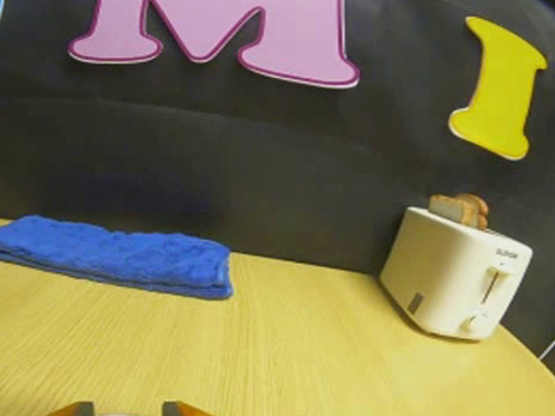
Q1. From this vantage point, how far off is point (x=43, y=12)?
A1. Maybe 0.399 m.

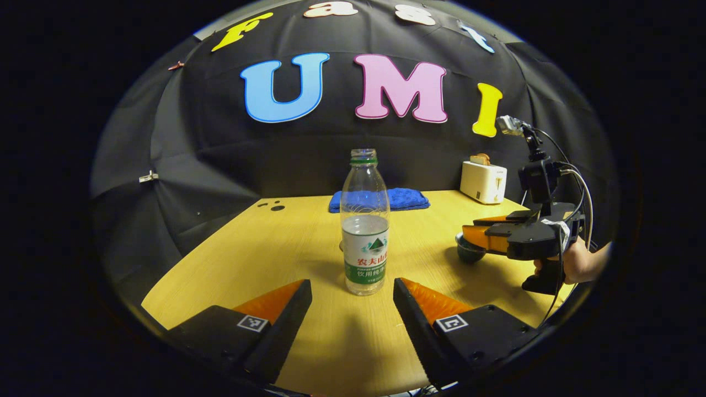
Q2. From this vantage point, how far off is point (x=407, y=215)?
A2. Maybe 0.528 m.

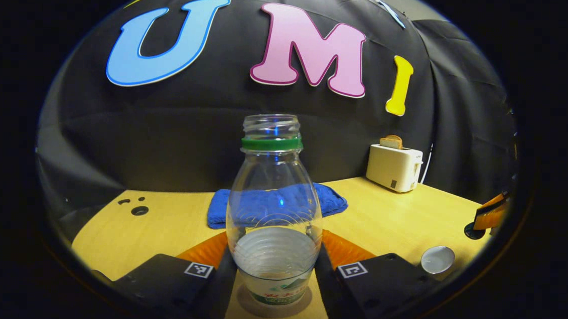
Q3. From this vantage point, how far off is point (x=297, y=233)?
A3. Maybe 0.080 m.

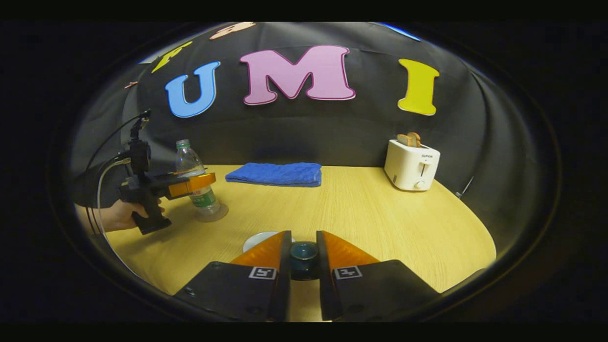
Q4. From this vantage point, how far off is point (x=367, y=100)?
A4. Maybe 0.451 m.

